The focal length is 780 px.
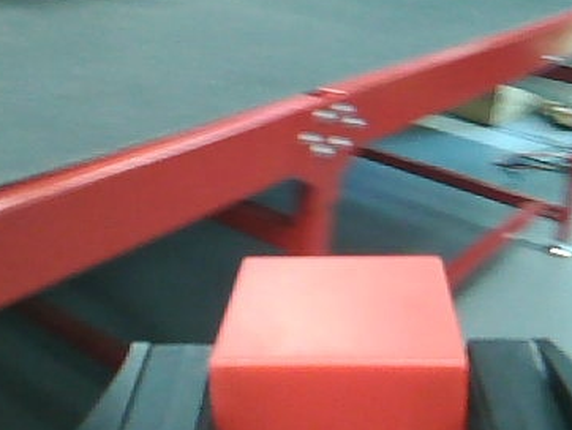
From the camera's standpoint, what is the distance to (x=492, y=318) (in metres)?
2.980

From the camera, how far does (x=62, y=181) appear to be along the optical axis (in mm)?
746

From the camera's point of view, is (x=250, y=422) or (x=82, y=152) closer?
(x=250, y=422)

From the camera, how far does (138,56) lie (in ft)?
3.310

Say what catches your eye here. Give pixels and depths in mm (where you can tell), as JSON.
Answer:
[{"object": "table", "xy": [63, 217], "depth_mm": 745}, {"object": "magnetic block", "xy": [340, 403], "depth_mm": 102}, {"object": "red rail", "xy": [459, 65]}]

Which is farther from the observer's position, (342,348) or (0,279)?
(0,279)

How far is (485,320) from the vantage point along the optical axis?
9.746 ft

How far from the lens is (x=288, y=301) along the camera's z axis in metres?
0.114

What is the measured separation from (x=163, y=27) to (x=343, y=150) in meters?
0.333

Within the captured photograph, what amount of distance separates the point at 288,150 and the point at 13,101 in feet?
1.032

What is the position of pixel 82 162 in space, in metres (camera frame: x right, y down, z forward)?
(-0.196, -0.052, 0.773)

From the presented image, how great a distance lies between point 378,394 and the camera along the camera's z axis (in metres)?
0.101

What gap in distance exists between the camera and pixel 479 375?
103 millimetres

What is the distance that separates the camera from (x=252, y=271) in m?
0.123

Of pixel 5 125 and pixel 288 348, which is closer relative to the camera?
pixel 288 348

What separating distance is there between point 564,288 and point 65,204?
2.834 m

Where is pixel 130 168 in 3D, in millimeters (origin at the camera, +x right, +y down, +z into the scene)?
(-155, -47, 796)

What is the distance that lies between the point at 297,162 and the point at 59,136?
272mm
